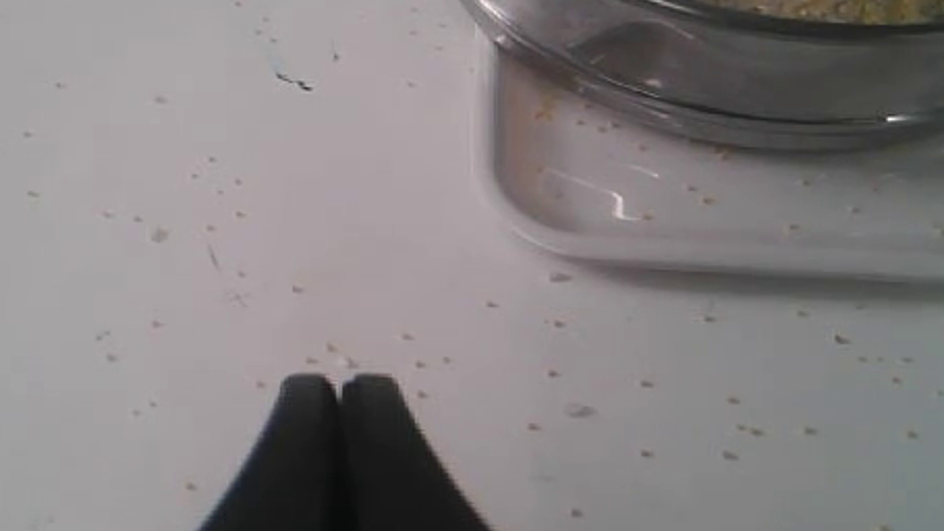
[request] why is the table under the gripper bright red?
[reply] the table isn't red, it's white with little brownish crumbs scattered on it.
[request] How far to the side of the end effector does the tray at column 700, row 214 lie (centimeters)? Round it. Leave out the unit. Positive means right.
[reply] 10
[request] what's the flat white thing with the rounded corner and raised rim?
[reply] a white tray
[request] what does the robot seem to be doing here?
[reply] maybe scooping or moving some grainy stuff
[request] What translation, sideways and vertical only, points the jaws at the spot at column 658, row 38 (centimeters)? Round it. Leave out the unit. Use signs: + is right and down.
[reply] [8, -2]
